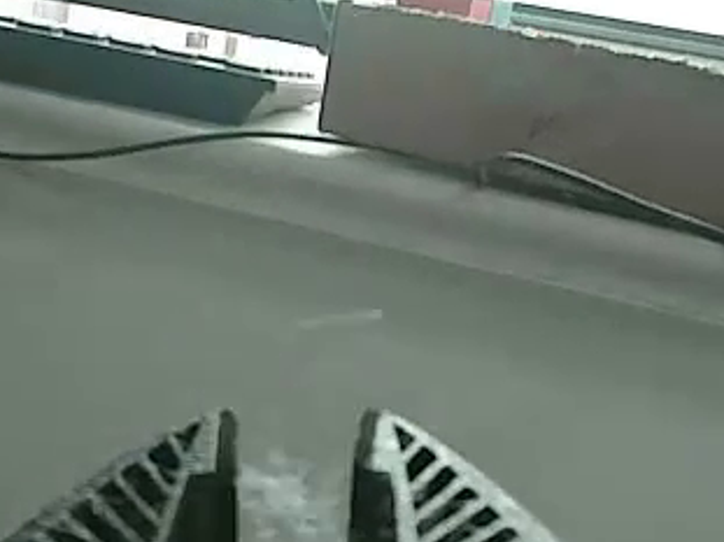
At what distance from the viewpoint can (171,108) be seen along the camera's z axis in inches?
15.77

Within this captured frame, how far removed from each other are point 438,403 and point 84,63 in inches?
7.50

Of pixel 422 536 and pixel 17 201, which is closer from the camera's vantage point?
pixel 422 536

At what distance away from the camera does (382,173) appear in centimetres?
37.1

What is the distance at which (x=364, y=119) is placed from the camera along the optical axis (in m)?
0.38

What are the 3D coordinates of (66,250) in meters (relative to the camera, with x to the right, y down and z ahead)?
(-0.126, -0.009, 0.442)

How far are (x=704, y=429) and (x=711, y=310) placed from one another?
2.04 inches

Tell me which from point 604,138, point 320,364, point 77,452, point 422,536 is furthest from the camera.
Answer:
point 77,452

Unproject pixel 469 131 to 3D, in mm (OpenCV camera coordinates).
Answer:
(37, -48, 364)

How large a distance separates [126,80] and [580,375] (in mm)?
205

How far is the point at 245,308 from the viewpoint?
0.42m

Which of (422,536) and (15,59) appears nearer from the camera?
(422,536)

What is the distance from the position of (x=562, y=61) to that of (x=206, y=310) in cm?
17.6

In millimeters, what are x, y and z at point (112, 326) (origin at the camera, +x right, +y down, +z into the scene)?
(-106, 24, 444)

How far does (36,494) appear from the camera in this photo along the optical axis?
47.7 centimetres

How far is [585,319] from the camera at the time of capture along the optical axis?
0.38m

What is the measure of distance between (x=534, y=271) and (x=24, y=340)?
0.23 meters

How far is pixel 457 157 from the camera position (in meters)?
0.37

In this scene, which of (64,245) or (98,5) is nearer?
(64,245)

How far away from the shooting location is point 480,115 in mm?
361

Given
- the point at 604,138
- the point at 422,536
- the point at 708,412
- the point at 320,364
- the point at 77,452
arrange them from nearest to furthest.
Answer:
the point at 422,536
the point at 604,138
the point at 708,412
the point at 320,364
the point at 77,452

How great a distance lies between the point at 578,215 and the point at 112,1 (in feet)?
1.90

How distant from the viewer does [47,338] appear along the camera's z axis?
45.6cm
